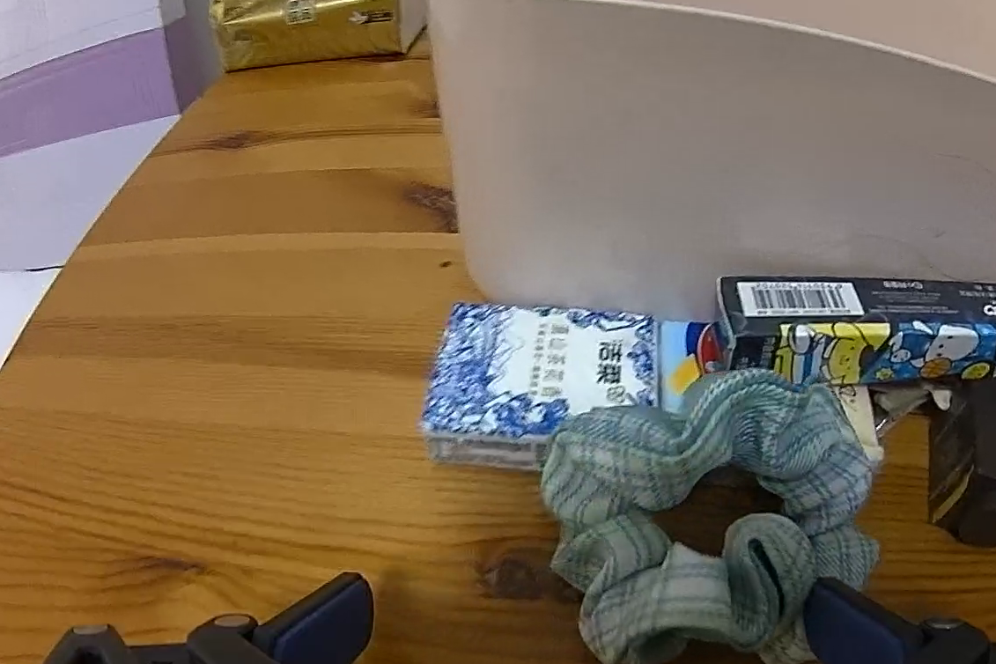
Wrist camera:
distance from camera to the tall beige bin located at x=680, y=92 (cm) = 13.4
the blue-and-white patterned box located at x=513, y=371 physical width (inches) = 2.5
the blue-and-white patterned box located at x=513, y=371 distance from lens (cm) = 18.0
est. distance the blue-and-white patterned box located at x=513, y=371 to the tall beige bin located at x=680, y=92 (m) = 0.086
